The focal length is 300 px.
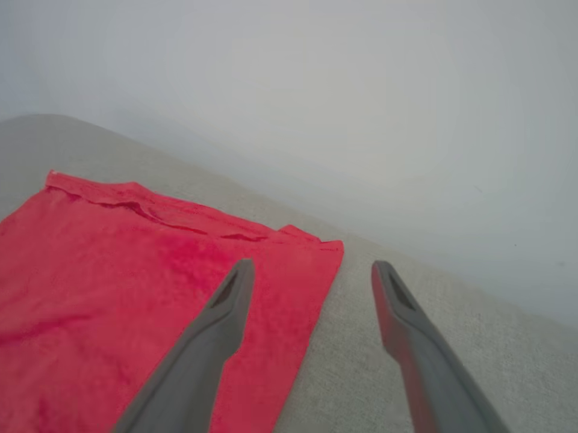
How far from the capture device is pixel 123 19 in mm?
457

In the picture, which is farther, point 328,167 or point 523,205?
point 328,167

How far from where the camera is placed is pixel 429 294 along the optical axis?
30.1 cm

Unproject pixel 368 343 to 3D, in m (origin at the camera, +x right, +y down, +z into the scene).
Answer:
(0.068, 0.109, 0.254)

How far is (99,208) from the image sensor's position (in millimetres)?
344

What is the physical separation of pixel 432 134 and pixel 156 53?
1.410 ft

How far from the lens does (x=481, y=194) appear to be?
385 mm

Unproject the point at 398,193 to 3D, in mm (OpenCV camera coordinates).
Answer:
(165, -35, 445)

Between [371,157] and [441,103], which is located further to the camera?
[371,157]

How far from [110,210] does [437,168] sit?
0.405 m

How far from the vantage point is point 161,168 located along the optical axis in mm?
407

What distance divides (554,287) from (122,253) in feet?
1.905

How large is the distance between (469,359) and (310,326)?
144 millimetres

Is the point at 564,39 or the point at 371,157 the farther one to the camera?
the point at 371,157

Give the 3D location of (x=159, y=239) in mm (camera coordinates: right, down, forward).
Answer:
(-136, 25, 325)

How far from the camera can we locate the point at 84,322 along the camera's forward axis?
26.1cm

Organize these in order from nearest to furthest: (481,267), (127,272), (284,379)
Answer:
(284,379), (127,272), (481,267)

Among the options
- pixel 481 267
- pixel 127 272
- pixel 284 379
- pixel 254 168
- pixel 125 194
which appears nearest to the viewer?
pixel 284 379

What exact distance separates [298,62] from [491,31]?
0.216 m

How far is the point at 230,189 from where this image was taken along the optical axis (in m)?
0.390

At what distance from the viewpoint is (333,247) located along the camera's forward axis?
1.095 feet

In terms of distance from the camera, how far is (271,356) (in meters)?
0.248

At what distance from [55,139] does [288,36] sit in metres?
0.359
